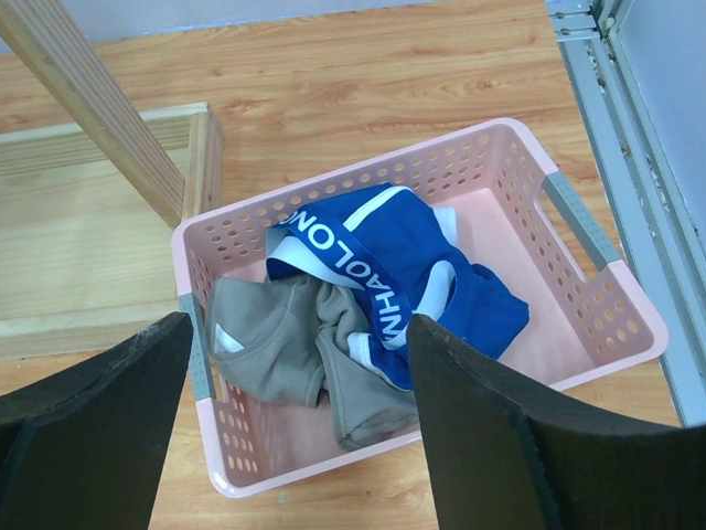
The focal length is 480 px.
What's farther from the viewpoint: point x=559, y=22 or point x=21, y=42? Point x=559, y=22
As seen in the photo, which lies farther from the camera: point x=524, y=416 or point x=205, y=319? Point x=205, y=319
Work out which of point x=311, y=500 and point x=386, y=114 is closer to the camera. Point x=311, y=500
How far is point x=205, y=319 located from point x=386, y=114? Approx. 0.30 m
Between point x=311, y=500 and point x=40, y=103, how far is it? Approx. 0.58 m
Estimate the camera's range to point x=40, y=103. Approx. 0.57 m
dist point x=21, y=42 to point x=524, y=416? Approx. 0.28 m
